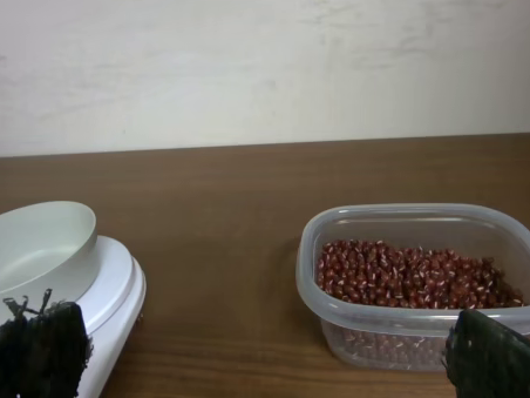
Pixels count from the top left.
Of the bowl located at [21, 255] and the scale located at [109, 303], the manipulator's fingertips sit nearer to the scale.
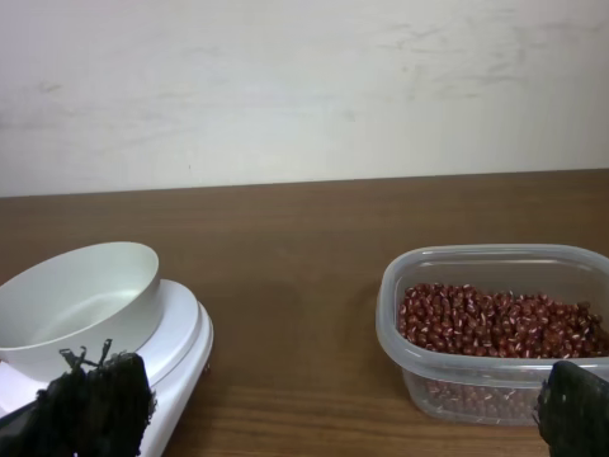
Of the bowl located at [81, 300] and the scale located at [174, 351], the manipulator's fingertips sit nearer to the scale.
